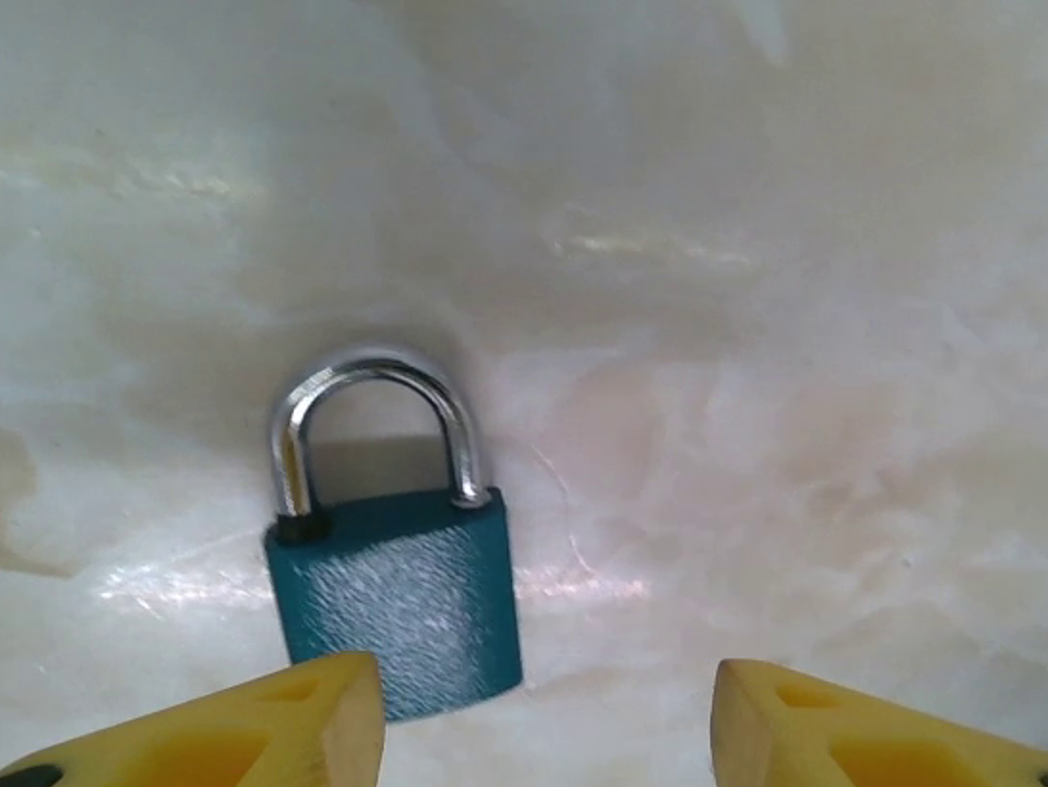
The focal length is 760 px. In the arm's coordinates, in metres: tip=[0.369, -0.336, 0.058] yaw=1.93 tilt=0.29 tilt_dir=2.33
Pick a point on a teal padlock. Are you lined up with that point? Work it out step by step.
Teal padlock: pixel (396, 607)
Going straight down, the gripper lands at: (500, 575)
Error right in the image ≈ -0.017 m
Error up in the image ≈ -0.002 m
Image right, in the arm's axes = (cos(yaw), sin(yaw)) = (cos(1.93), sin(1.93)) = (-0.352, 0.936)
Image up, in the arm's axes = (-sin(yaw), cos(yaw)) = (-0.936, -0.352)
Move = error right * image right + error up * image up = -0.017 * (-0.352, 0.936) + (-0.002) * (-0.936, -0.352) = (0.008, -0.015) m
Target = tip + move = (0.369, -0.336) + (0.008, -0.015) = (0.377, -0.351) m
Length of the move = sqrt(0.008^2 + (-0.015)^2) = 0.017 m
Lined up (within 0.02 m)? 0.017 < 0.02, so yes
